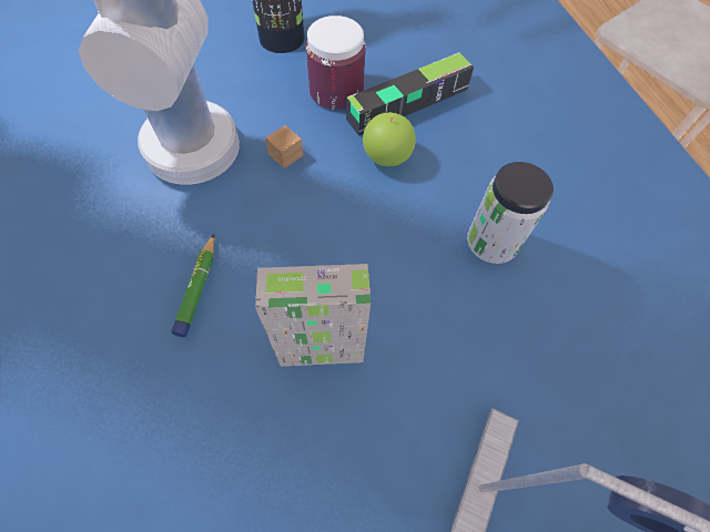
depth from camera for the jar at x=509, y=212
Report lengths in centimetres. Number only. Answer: 50.3
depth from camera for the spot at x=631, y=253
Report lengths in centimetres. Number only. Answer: 60.9
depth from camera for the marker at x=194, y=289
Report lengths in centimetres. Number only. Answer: 55.3
